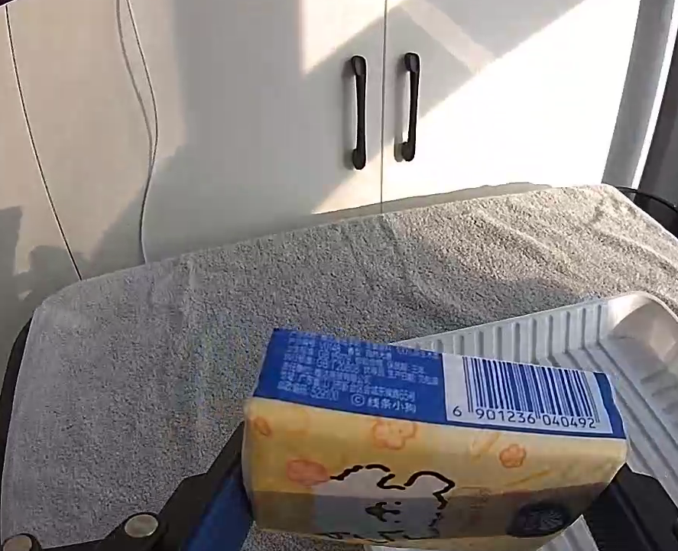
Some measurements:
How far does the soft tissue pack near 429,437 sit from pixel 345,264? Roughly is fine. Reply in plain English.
The Euclidean distance from pixel 345,264 to the soft tissue pack near 429,437 measures 35cm.
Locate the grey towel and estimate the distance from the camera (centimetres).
345,292, 39cm
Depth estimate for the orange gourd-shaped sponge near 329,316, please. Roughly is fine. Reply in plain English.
I can't tell, because I don't see any orange gourd-shaped sponge.
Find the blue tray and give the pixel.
I can't find the blue tray in this picture.
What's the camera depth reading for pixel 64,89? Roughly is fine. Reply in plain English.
The distance between the lens and pixel 64,89 is 38cm.
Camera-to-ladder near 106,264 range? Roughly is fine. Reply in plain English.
I'd need a view that shows the ladder, and this one doesn't.
